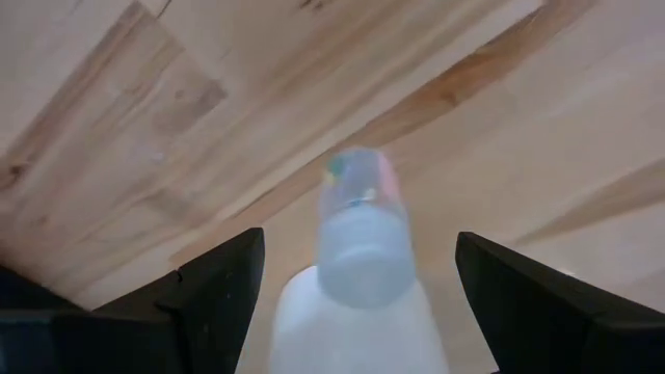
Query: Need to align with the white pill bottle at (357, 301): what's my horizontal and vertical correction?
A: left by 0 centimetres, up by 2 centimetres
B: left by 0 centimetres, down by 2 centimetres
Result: B: left by 0 centimetres, down by 2 centimetres
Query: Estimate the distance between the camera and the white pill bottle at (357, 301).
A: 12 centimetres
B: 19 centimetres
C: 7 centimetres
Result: A: 12 centimetres
